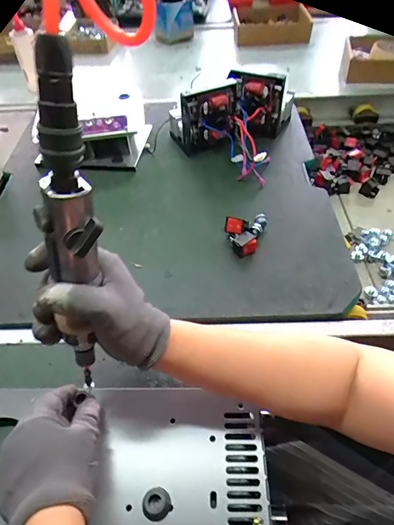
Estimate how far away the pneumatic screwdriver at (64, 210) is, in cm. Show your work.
Edges: (36, 41), (93, 362)
Physical size parallel to the image plane ≈ 24.0 cm
Apparent size = √((93 − 36)² + (362 − 41)²) = 326 px
Focal length ≈ 370 px
Distance from the camera = focal length × physical size / apparent size = 370 × 24.0 / 326 = 27.2 cm
